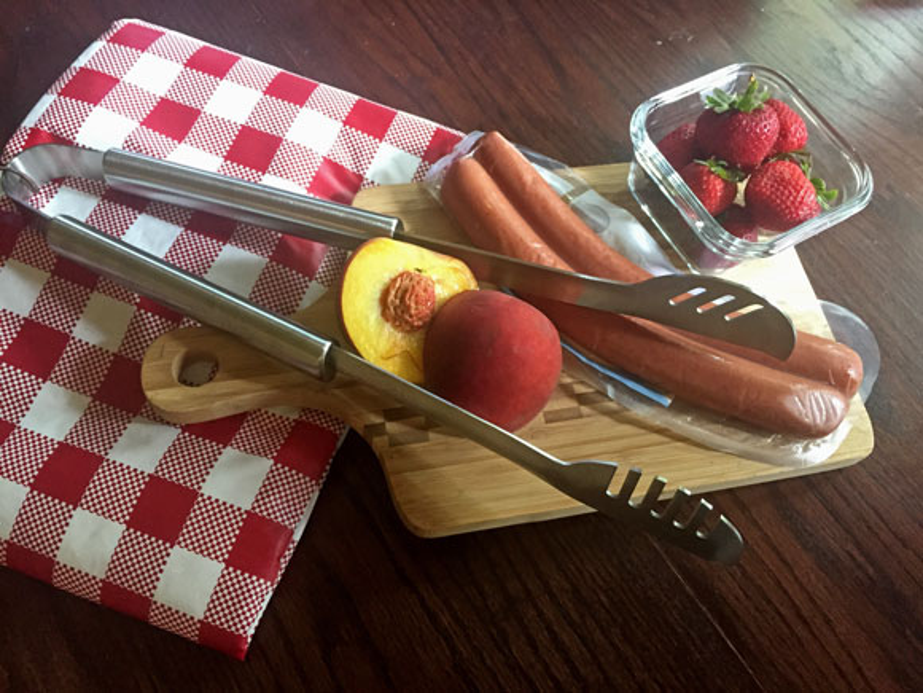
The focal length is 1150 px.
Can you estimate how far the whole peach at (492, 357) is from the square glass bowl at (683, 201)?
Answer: 147 mm
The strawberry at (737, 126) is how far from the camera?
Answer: 575 mm
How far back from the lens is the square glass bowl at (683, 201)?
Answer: 588 mm
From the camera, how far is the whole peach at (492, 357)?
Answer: 513 mm
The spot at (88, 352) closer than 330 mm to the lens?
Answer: No
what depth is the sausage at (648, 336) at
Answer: 548 mm
